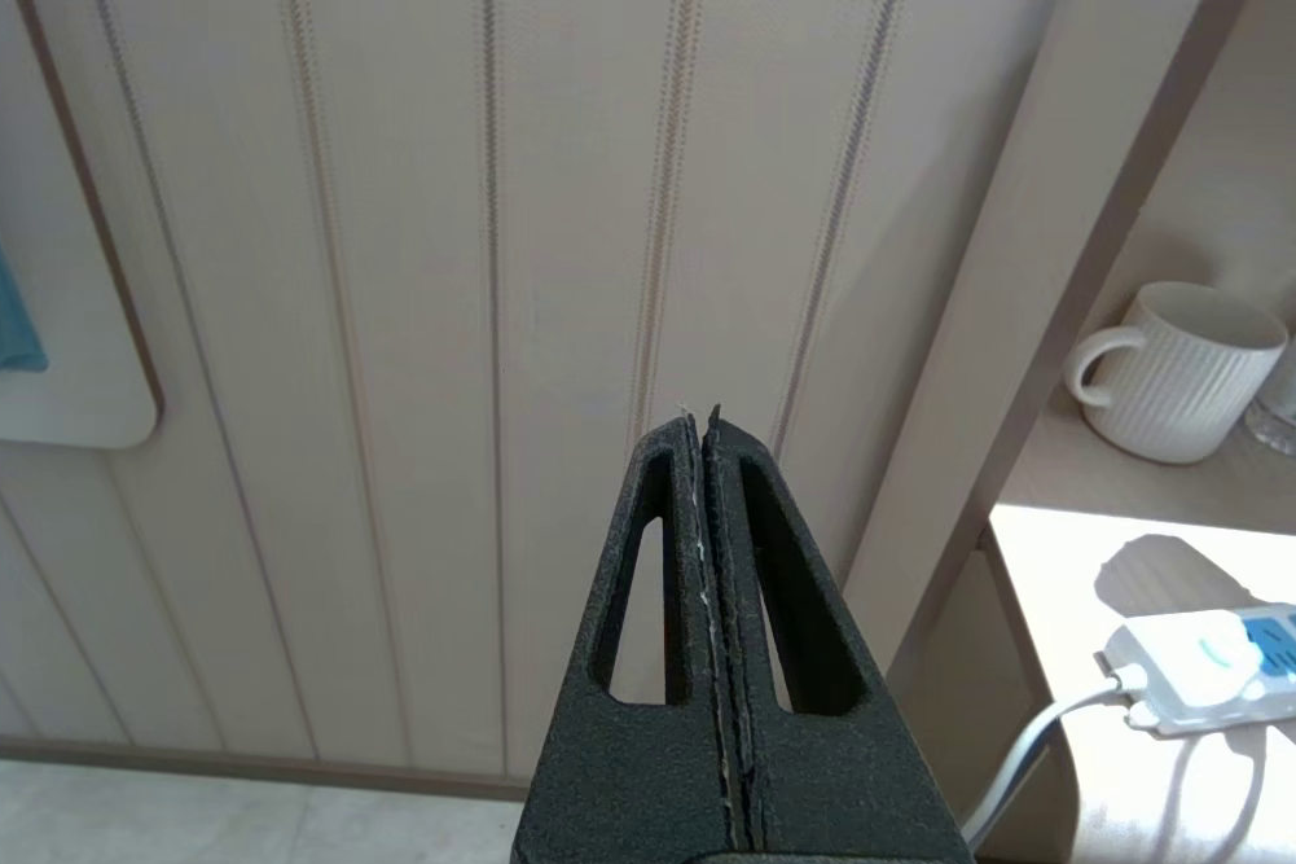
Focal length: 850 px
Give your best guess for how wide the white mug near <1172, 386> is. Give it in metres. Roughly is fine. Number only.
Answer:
0.10
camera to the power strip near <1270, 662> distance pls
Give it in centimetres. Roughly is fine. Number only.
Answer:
40
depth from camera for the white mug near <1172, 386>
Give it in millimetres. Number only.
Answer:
523
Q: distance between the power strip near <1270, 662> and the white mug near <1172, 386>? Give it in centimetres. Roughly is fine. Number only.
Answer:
19
